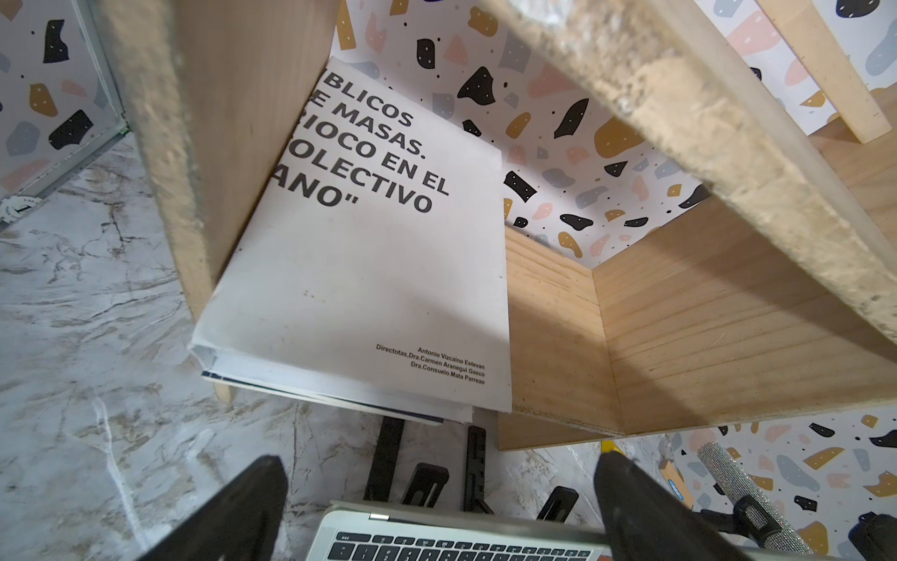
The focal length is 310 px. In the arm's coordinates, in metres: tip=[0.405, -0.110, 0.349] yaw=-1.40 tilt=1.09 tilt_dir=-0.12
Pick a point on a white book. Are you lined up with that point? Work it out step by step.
White book: pixel (356, 310)
Spot straight below the gripper: (386, 479)
Error right in the image ≈ -0.023 m
Error up in the image ≈ 0.068 m
Image right, in the arm's axes = (cos(yaw), sin(yaw)) = (cos(-1.40), sin(-1.40)) = (0.170, -0.985)
Image up, in the arm's axes = (-sin(yaw), cos(yaw)) = (0.985, 0.170)
Move = error right × image right + error up × image up = -0.023 × (0.170, -0.985) + 0.068 × (0.985, 0.170) = (0.063, 0.034) m
Target = tip + move = (0.405, -0.110) + (0.063, 0.034) = (0.468, -0.076) m
Length of the move = √(0.063² + 0.034²) = 0.072 m
Lined up (within 0.02 m)? 0.072 ≥ 0.02, so no
